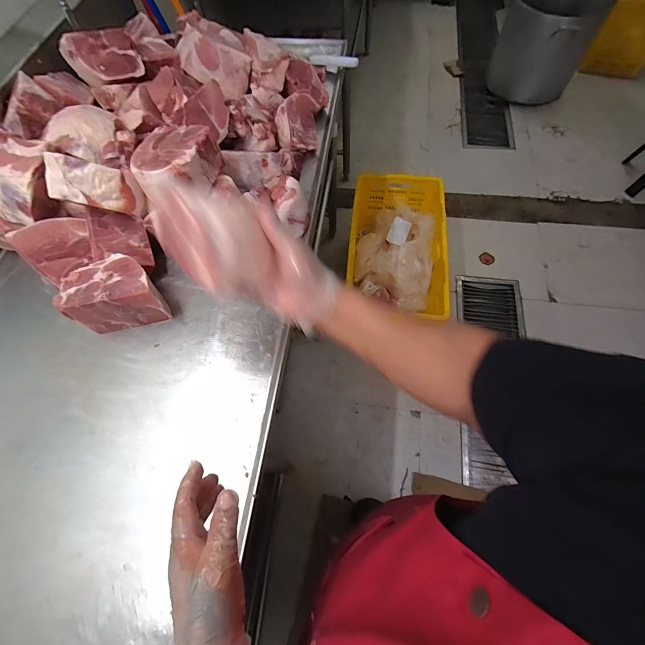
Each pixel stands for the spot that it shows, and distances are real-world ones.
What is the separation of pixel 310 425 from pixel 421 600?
1.12 metres

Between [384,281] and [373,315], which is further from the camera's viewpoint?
[384,281]

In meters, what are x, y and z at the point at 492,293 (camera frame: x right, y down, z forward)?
(0.846, -0.142, 1.559)

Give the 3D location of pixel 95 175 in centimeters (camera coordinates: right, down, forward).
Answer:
(-38.4, -24.9, 53.0)

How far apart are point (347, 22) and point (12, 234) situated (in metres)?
1.37

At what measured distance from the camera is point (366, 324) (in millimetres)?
356

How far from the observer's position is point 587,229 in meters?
1.69

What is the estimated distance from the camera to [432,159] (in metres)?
1.87

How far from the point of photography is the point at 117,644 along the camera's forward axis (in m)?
0.42

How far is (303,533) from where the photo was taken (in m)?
1.16

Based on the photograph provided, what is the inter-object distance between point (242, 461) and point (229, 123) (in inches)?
26.54

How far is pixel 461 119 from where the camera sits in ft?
6.42

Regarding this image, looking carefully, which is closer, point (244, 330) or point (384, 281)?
point (244, 330)

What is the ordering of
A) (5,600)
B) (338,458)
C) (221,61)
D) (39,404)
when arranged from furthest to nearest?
(338,458) > (221,61) > (39,404) > (5,600)

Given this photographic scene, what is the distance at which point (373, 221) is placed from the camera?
153.5 centimetres

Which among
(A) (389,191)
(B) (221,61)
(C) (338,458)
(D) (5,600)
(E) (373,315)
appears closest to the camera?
(E) (373,315)

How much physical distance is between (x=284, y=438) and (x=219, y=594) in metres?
1.04

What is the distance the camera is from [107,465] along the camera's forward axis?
0.51 m

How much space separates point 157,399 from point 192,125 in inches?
20.09

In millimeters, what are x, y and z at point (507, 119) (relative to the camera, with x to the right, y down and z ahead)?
(1142, -1248, 1927)

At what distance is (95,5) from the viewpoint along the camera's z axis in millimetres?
866

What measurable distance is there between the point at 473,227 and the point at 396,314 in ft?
5.26

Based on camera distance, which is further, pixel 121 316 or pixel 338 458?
pixel 338 458
